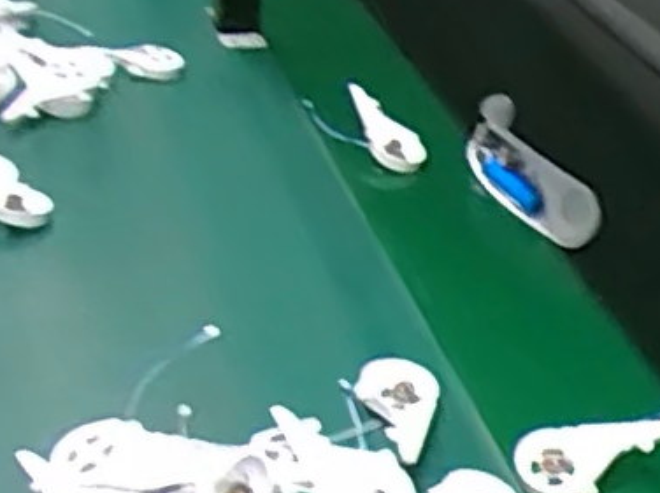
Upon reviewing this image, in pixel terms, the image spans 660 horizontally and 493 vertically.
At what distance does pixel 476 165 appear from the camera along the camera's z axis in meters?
0.93

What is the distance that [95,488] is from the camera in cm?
58.5

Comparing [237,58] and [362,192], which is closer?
[362,192]

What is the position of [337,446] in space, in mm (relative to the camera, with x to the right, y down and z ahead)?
(4, 112, 613)

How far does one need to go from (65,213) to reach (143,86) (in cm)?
23.4

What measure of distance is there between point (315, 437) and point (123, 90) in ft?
1.70

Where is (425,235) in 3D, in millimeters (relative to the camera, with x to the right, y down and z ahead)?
(81, -9, 931)

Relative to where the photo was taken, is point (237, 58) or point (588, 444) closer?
point (588, 444)

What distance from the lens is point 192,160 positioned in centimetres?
91.0

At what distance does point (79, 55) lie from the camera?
108.3 cm

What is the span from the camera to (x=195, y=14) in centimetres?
119.0

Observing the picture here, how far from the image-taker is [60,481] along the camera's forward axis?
591mm

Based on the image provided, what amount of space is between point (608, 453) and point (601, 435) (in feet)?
0.04

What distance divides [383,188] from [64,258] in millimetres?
276

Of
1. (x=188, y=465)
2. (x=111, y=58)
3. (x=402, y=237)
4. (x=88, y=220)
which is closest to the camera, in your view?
(x=188, y=465)

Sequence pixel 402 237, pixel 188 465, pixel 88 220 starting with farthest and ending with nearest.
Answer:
pixel 402 237 → pixel 88 220 → pixel 188 465

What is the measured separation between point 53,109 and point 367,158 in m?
0.28

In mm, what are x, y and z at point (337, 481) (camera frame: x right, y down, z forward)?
(4, 128, 593)

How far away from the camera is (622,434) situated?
24.71 inches

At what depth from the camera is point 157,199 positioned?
2.906 ft

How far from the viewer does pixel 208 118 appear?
0.98m

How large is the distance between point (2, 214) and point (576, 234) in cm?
43.6

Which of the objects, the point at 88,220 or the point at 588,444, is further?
the point at 88,220
